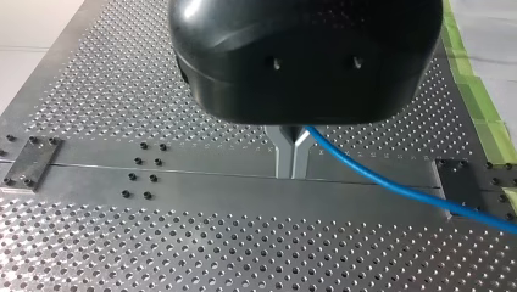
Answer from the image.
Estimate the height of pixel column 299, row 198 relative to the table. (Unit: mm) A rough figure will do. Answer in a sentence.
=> It's 0 mm up.
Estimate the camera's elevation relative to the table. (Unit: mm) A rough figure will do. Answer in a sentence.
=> The camera is at 437 mm.
